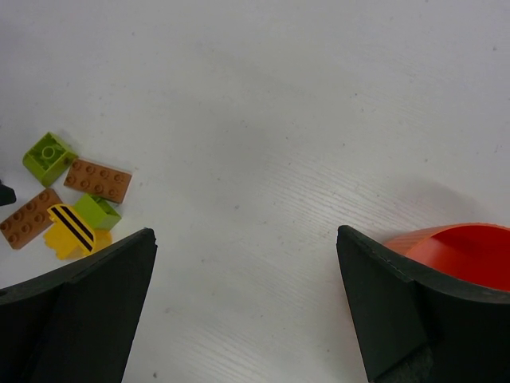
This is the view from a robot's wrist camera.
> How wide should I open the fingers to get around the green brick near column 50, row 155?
4.5 cm
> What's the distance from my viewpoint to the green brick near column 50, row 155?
33.0 cm
